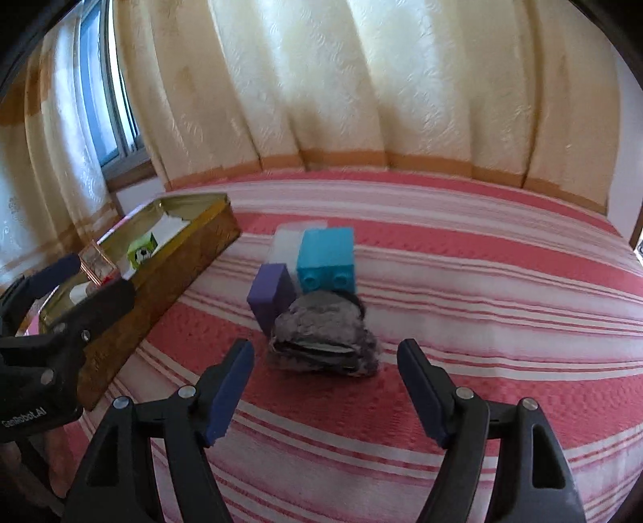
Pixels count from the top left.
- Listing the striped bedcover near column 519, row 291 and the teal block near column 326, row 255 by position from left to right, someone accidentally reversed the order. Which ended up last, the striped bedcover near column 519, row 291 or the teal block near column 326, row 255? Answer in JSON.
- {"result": "the teal block"}
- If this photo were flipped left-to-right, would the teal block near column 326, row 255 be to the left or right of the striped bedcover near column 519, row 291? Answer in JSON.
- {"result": "right"}
